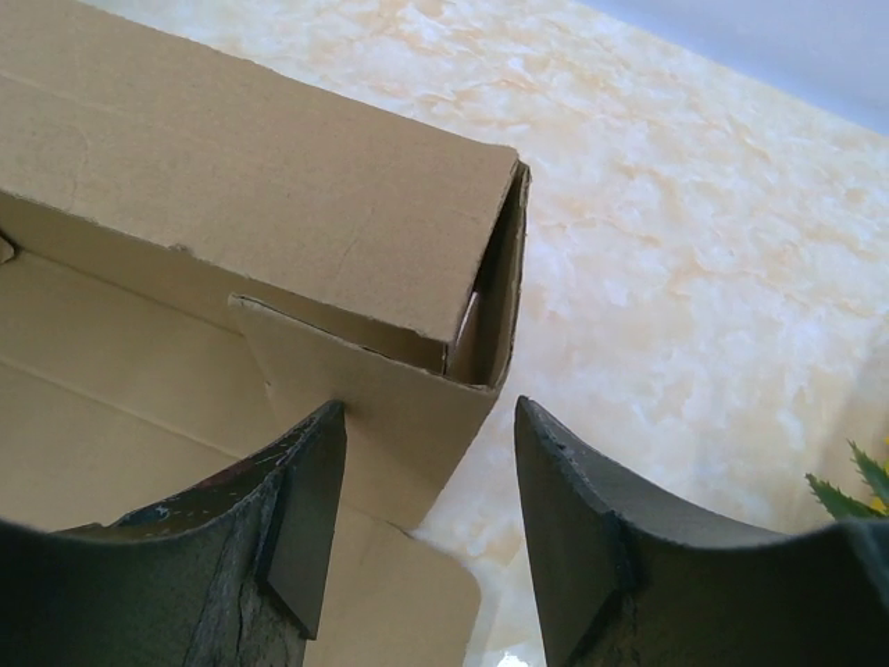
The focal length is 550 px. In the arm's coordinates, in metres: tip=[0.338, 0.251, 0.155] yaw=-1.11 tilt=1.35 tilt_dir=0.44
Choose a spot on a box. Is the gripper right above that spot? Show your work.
Box: pixel (252, 246)
Where the gripper would land: (430, 411)
Error right in the image ≈ -0.042 m
Error up in the image ≈ 0.016 m
Image right, in the arm's axes = (cos(yaw), sin(yaw)) = (cos(-1.11), sin(-1.11)) = (0.445, -0.896)
Image up, in the arm's axes = (-sin(yaw), cos(yaw)) = (0.896, 0.445)
Move = error right * image right + error up * image up = -0.042 * (0.445, -0.896) + 0.016 * (0.896, 0.445) = (-0.004, 0.045) m
New position = tip + move = (0.338, 0.251) + (-0.004, 0.045) = (0.334, 0.296) m
Distance to move = sqrt((-0.004)^2 + 0.045^2) = 0.045 m
Lined up (within 0.02 m)? 0.045 >= 0.02, so no
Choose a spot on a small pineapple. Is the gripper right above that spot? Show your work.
Small pineapple: pixel (838, 503)
Where the gripper would land: (430, 411)
Error right in the image ≈ 0.173 m
Error up in the image ≈ -0.009 m
Image right, in the arm's axes = (cos(yaw), sin(yaw)) = (cos(-1.11), sin(-1.11)) = (0.445, -0.896)
Image up, in the arm's axes = (-sin(yaw), cos(yaw)) = (0.896, 0.445)
Move = error right * image right + error up * image up = 0.173 * (0.445, -0.896) + (-0.009) * (0.896, 0.445) = (0.069, -0.159) m
New position = tip + move = (0.338, 0.251) + (0.069, -0.159) = (0.407, 0.092) m
Distance to move = sqrt(0.069^2 + (-0.159)^2) = 0.173 m
Lined up (within 0.02 m)? 0.173 >= 0.02, so no
